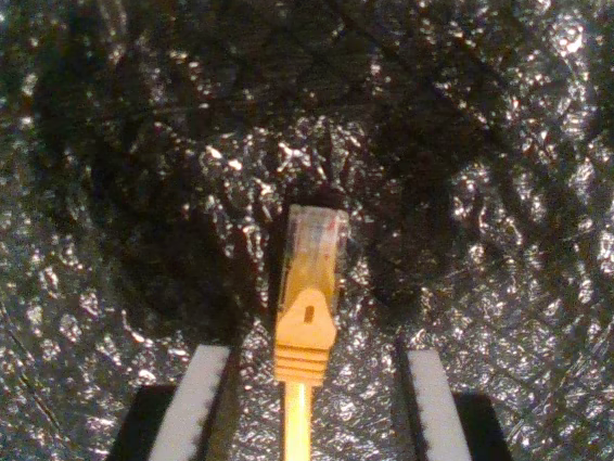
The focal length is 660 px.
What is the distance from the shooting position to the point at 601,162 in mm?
134

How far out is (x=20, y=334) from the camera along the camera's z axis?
0.140 metres

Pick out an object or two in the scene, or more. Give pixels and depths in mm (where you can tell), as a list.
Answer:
- cable [297,417]
- black bubble-wrap mat [96,177]: 123 mm

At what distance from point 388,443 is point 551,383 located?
45 mm

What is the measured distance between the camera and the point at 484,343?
6.33 inches

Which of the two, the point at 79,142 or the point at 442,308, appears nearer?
the point at 79,142

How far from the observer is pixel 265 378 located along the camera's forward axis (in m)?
0.157

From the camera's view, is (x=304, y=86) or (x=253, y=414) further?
(x=253, y=414)

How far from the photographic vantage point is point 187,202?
0.129 metres

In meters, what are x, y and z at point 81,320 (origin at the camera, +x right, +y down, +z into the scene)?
(-0.047, 0.019, 0.140)

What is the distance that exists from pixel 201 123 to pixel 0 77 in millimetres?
33

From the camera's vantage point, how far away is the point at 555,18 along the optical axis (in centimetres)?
11.7

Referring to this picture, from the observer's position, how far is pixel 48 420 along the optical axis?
154 millimetres

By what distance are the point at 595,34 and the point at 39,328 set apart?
123 mm

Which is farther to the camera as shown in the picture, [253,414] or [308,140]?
[253,414]

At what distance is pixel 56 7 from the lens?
0.106 meters

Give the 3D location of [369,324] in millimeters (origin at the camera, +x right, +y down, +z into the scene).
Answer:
(14, 22, 154)

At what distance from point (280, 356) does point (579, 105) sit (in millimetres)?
76
